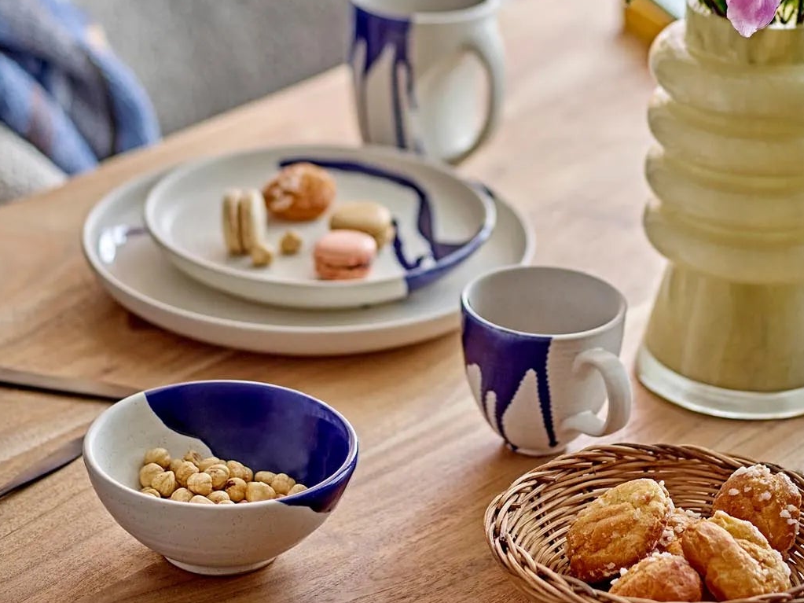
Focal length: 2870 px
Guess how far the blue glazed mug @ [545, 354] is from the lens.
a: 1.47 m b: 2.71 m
a: 1.47 m
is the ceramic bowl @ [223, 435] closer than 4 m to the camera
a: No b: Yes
b: Yes
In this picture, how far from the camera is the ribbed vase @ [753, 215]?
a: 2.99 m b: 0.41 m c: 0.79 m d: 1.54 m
d: 1.54 m
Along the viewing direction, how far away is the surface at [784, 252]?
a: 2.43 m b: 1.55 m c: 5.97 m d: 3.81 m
b: 1.55 m
